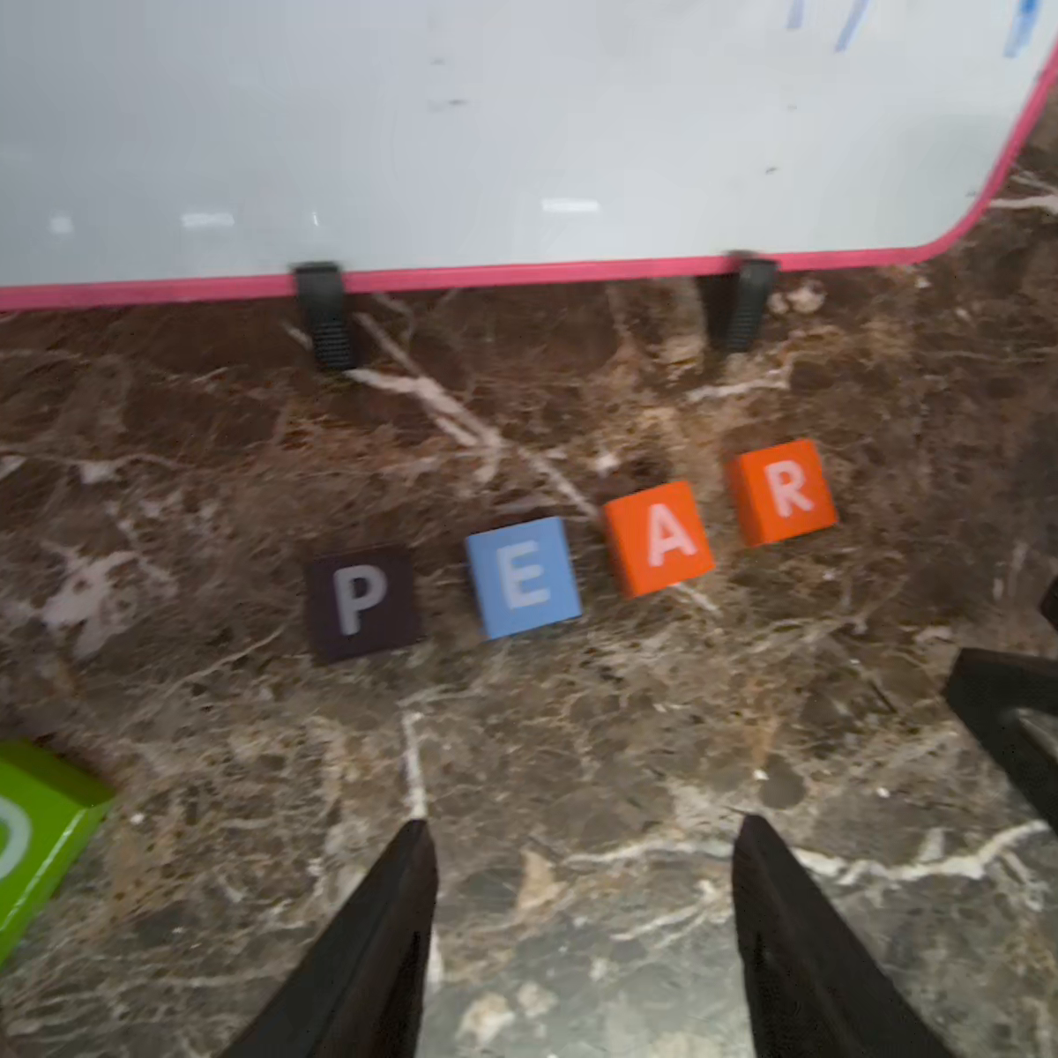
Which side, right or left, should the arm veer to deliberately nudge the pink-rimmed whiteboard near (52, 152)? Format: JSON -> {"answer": "left"}
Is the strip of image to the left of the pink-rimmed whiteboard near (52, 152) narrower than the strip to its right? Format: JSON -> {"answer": "yes"}
